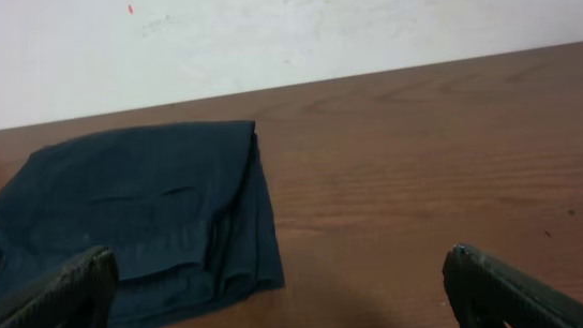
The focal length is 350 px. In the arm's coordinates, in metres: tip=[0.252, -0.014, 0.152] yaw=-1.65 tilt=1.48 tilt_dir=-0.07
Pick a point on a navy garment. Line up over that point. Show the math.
Navy garment: at (152, 192)
Going straight down, the gripper lands: below the image
Gap right in the image ≈ -0.133 m
Gap up in the image ≈ 0.182 m
Image right, in the arm's axes = (cos(yaw), sin(yaw)) = (cos(-1.65), sin(-1.65)) = (-0.079, -0.997)
Image up, in the arm's axes = (-sin(yaw), cos(yaw)) = (0.997, -0.079)
Move = gap right × image right + gap up × image up = -0.133 × (-0.079, -0.997) + 0.182 × (0.997, -0.079) = (0.192, 0.118) m
Goal = tip + move = (0.252, -0.014) + (0.192, 0.118) = (0.444, 0.104) m
Length of the move = √(0.192² + 0.118²) = 0.225 m
Already lined up (within 0.02 m)? 0.225 ≥ 0.02, so no
